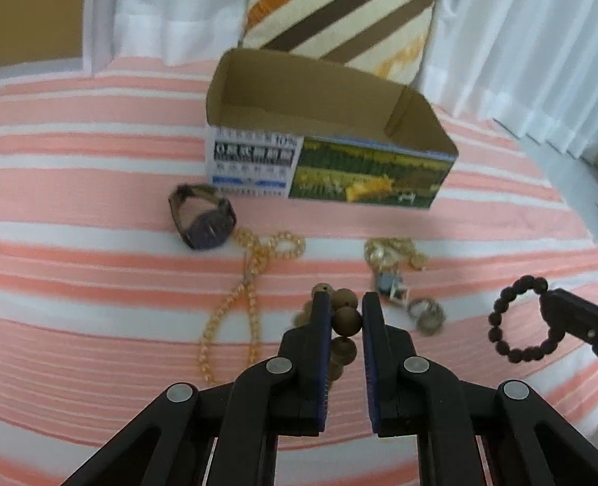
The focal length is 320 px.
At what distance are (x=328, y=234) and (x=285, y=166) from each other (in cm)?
7.9

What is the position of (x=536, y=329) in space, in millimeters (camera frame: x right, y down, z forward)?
(262, 105, 285)

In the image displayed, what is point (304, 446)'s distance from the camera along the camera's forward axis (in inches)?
7.30

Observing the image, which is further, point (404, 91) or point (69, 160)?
point (404, 91)

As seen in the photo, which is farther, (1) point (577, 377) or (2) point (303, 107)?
(2) point (303, 107)

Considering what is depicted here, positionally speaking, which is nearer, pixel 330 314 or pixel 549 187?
pixel 330 314

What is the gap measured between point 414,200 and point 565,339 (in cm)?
26.4

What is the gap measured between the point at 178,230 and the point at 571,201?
2.690 feet

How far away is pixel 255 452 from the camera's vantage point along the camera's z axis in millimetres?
53

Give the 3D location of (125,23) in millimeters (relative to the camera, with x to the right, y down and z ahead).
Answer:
(-368, -420, 471)

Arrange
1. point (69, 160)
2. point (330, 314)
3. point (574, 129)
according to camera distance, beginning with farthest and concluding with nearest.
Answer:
point (574, 129) → point (69, 160) → point (330, 314)

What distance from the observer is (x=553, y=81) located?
0.618 metres

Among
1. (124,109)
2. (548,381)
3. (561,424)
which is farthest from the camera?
(124,109)

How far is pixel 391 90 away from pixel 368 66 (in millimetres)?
149

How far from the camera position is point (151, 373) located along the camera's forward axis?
196mm

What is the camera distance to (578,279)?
14.40 inches

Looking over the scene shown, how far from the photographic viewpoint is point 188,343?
219mm

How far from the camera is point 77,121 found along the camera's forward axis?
356 millimetres

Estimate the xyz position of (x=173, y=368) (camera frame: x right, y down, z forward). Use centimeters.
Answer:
(-9.0, 8.8, 20.3)

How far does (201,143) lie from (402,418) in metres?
0.383

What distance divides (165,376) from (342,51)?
579mm

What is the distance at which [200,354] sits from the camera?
214 mm

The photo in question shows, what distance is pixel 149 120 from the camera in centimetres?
38.7
